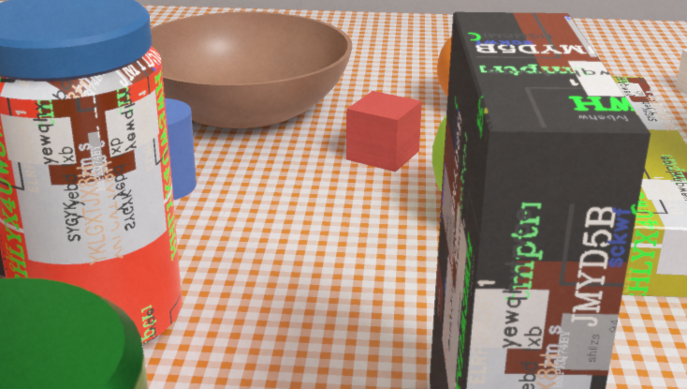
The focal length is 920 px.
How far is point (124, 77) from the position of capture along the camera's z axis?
33.7 centimetres

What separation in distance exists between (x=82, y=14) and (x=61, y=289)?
0.478 ft

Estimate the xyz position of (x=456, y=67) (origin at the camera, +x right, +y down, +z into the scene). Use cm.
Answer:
(3.6, -4.0, 29.1)

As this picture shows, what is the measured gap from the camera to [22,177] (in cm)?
34.0

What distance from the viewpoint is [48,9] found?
0.352 m

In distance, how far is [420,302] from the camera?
0.425m

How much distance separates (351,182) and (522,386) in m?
0.286

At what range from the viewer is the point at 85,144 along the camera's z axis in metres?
0.335

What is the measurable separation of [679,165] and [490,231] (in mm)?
273

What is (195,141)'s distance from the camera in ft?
1.902

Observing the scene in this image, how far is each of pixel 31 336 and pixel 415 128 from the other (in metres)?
0.363

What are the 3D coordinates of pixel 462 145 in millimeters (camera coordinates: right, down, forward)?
(35, -14, 271)

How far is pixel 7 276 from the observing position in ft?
1.242

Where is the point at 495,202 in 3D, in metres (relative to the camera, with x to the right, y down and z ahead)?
(0.038, 0.002, 0.228)

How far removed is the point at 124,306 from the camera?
37.3 centimetres

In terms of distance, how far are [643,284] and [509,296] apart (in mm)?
210

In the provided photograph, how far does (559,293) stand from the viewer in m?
0.240
